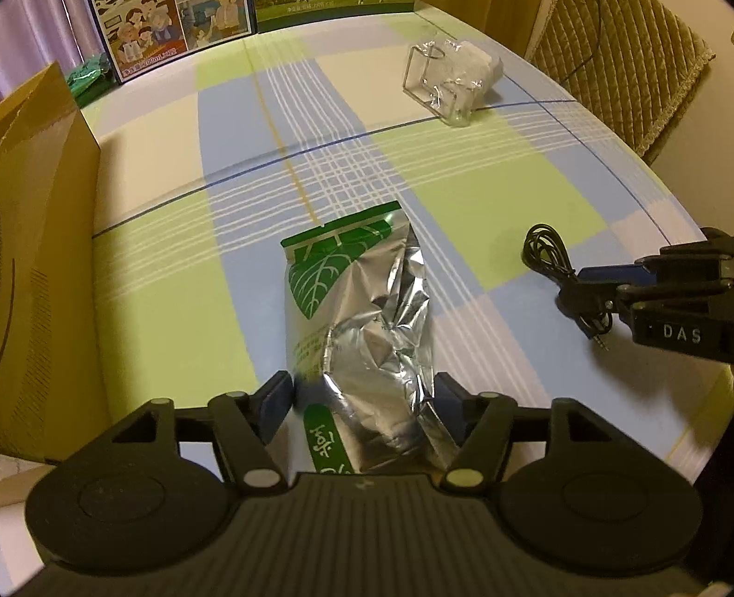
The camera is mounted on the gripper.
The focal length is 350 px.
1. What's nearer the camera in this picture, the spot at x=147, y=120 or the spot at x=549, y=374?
The spot at x=549, y=374
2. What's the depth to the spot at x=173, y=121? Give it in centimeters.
Roughly 29.0 cm
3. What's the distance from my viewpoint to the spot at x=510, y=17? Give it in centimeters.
Roughly 65.2 cm
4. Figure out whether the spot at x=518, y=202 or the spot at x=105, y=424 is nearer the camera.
The spot at x=105, y=424
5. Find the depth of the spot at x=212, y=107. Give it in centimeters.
Roughly 29.9 cm
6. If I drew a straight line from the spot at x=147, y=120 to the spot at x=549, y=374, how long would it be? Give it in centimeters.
Roughly 44.8 cm
